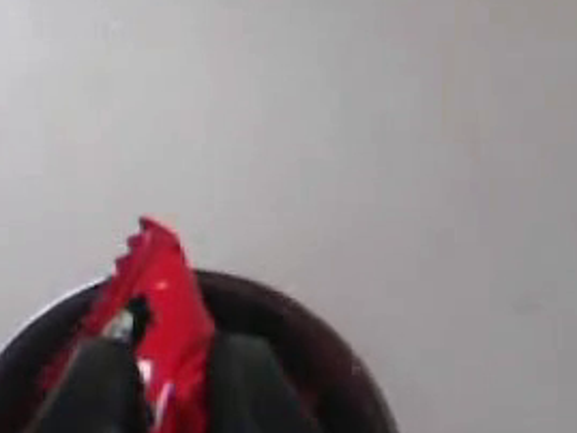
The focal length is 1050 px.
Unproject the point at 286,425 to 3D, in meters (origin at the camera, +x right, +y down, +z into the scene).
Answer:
(0.000, 0.019, 0.097)

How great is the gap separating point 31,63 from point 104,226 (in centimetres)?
5.1

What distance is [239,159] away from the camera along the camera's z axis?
26.4 centimetres

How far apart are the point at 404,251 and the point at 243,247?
0.038 metres

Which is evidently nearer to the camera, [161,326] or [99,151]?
[161,326]

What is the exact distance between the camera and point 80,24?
10.89 inches

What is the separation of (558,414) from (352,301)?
1.98 inches

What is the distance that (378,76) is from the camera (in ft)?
0.915

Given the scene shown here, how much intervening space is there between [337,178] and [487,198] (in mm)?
37

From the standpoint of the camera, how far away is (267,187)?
0.262 meters

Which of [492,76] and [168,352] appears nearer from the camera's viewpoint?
[168,352]

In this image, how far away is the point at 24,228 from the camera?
25.0 centimetres

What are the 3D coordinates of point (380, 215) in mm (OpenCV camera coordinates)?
(22, 0, 262)

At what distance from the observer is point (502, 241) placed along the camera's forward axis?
26.2 centimetres

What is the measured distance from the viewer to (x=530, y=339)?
25.2 cm

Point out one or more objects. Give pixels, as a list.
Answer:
- red candy (161, 322)

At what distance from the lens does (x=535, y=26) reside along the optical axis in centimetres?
29.1
